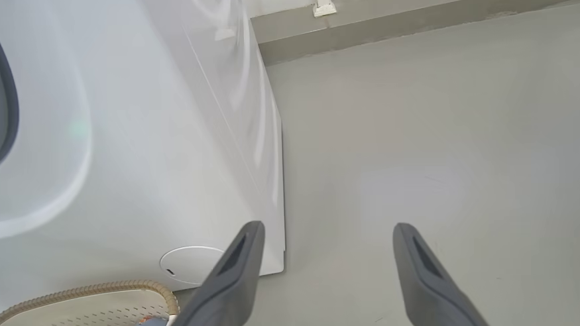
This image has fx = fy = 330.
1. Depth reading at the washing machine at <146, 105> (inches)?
10.8
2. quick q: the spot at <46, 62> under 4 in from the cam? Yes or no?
no
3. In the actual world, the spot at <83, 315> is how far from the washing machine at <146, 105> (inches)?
12.5
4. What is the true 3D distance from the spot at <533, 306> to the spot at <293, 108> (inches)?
23.9
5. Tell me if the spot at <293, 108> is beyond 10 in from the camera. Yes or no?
yes
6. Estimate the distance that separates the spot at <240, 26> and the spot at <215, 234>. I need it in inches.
12.0
